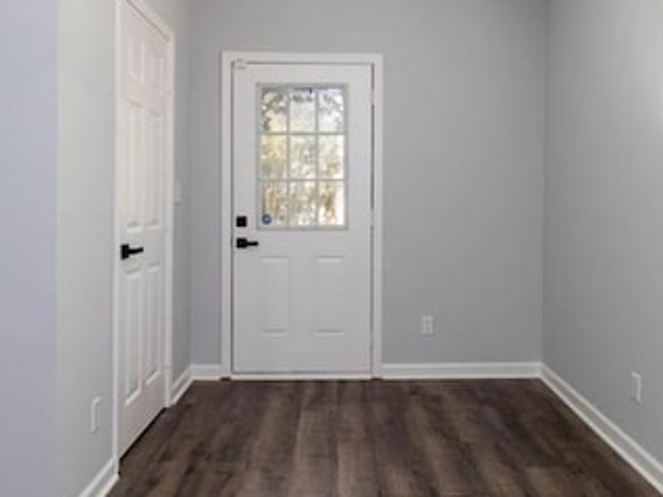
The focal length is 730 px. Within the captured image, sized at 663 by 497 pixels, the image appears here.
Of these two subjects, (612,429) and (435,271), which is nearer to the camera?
(612,429)

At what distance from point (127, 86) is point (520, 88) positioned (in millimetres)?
2604

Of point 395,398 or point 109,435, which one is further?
point 395,398

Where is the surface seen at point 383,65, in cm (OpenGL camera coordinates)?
(34, 119, -469)

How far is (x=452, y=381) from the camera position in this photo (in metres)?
4.74

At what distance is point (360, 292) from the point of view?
479 centimetres

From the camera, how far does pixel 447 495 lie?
2.95 m

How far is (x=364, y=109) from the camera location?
4705mm

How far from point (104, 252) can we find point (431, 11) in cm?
278

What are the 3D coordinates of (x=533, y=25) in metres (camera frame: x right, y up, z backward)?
(1.32, 1.46, -4.70)

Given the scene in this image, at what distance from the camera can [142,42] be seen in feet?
11.8

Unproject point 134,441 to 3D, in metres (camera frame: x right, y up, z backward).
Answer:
(-0.94, -0.92, -3.53)

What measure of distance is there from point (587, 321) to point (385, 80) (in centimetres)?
196

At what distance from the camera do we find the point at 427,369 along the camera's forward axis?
4813mm

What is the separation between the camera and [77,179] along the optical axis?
268 centimetres

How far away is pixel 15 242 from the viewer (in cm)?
249

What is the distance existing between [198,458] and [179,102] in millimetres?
2111

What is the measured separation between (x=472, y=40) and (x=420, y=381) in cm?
224

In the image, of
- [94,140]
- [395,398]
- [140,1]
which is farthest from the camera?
[395,398]

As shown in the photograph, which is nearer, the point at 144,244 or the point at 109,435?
the point at 109,435

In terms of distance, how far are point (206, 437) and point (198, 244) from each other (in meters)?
1.45

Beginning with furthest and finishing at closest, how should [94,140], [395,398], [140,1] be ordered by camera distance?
[395,398] > [140,1] > [94,140]

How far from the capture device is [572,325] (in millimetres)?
4211
